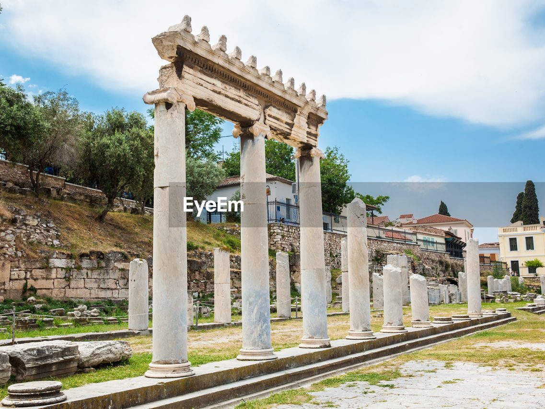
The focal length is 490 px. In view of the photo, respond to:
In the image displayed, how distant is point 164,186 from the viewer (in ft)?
23.9

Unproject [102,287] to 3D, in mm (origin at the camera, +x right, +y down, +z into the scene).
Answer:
(-7123, 3499, 20318)

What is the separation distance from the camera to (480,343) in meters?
13.3

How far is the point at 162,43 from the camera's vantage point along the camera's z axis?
7554mm

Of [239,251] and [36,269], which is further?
[239,251]

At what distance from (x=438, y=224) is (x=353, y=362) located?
67.8m

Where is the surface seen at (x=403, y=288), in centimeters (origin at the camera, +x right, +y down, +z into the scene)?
(725, 468, 2726)

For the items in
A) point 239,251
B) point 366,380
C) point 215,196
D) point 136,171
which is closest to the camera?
point 366,380

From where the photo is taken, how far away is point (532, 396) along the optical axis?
22.5ft

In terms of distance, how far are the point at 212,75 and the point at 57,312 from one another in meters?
12.7

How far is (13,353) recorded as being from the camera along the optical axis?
7.31 m

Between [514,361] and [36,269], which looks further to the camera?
[36,269]

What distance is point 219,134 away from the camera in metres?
41.6

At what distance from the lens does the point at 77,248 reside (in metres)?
20.4

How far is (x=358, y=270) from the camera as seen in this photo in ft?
38.8

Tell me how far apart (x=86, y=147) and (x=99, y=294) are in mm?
8431

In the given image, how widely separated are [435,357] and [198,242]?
17.6 metres

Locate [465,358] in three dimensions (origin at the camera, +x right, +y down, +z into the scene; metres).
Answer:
(4.12, 3.29, 10.52)

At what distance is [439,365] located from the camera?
9850 millimetres

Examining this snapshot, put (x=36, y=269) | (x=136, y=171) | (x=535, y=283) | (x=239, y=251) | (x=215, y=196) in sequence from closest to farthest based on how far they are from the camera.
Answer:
(x=36, y=269)
(x=136, y=171)
(x=239, y=251)
(x=215, y=196)
(x=535, y=283)

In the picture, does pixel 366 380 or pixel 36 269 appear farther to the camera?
pixel 36 269

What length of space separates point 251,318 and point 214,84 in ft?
13.7

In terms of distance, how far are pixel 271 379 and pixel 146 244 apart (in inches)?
706
